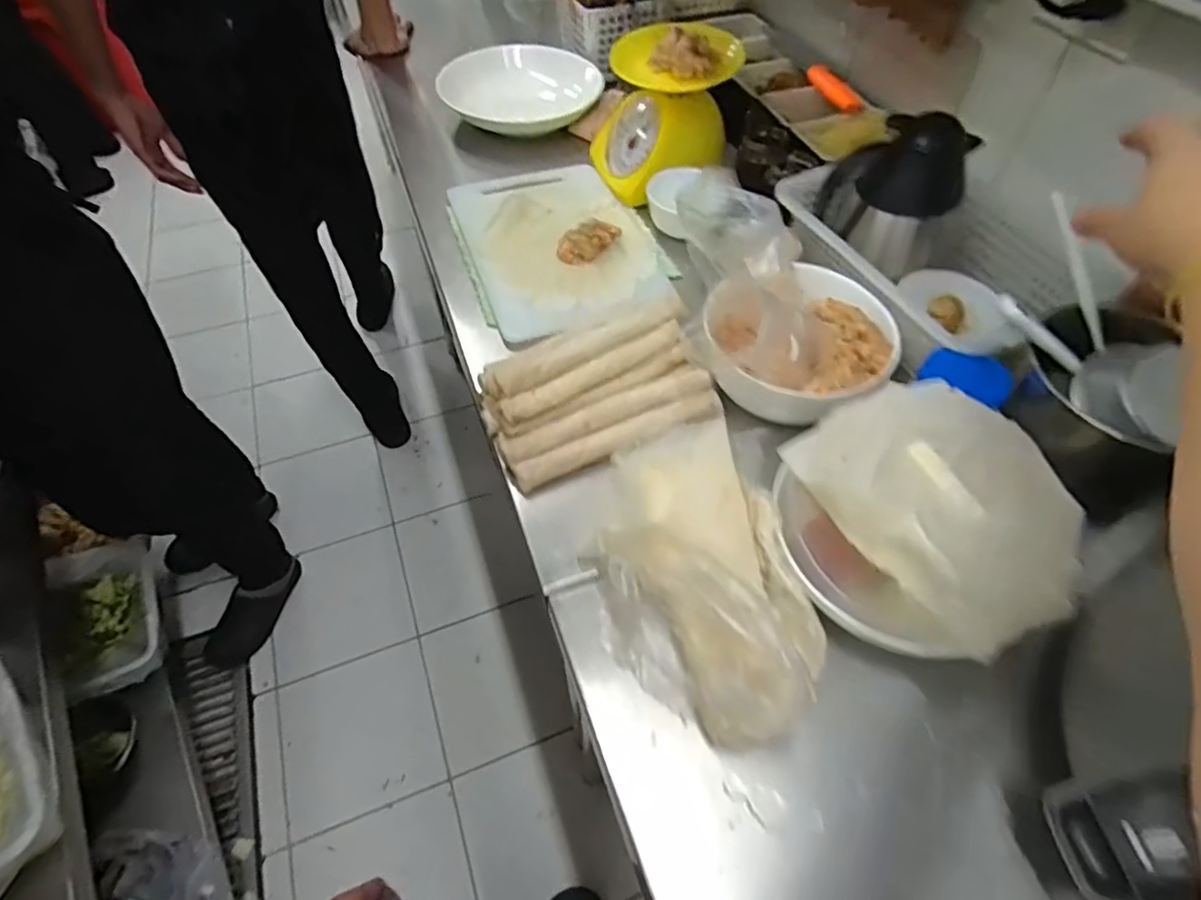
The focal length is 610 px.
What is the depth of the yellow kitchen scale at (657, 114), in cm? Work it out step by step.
Edge pixels: (685, 23), (642, 206)
Real span ≈ 25.2 cm
Span in pixels = √((685 − 642)² + (206 − 23)²) = 188 px
Distance = focal length × real span / span in pixels = 610 × 25.2 / 188 = 81.8 cm
